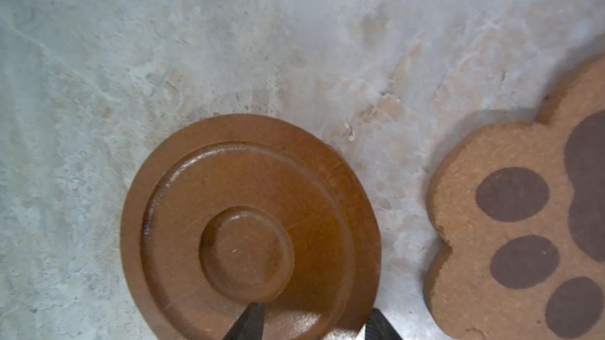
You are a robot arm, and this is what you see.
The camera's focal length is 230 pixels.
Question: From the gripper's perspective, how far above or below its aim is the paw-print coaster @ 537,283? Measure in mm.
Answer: 15 millimetres up relative to the gripper axis.

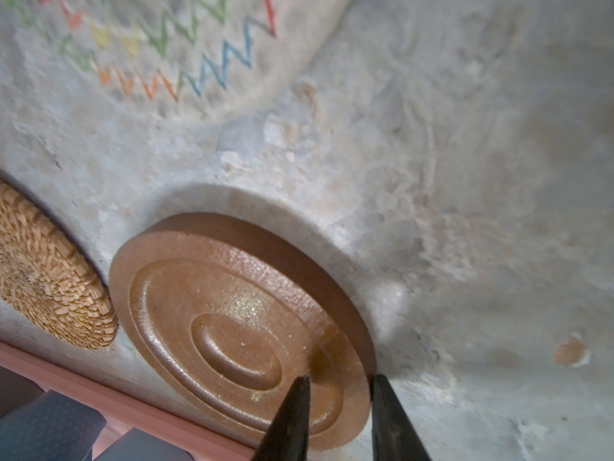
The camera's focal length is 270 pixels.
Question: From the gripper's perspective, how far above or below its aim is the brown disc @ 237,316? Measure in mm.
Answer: 23 millimetres up relative to the gripper axis.

